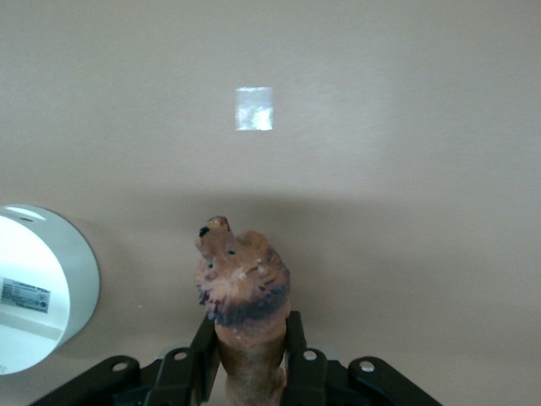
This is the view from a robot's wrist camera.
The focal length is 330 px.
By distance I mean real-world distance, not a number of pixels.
Quick check: how far is the spot at (56, 352) from the spot at (235, 368)? Round it.
~21 centimetres
Quick check: how far is the spot at (254, 199) from the spot at (524, 161)? Round it.
~20 centimetres
Quick check: how far is the spot at (48, 262) from the spot at (414, 364)? Round it.
~28 centimetres
What's the camera's distance to the spot at (48, 262)? Round it.
~22 centimetres
How far does the spot at (56, 352) lie from the point of view of this shot? Round it.
~27 centimetres
Can you tell how far the spot at (524, 161) is from the camera? Round it.
~23 centimetres
distance camera the spot at (414, 364)
Round it.
~26 centimetres
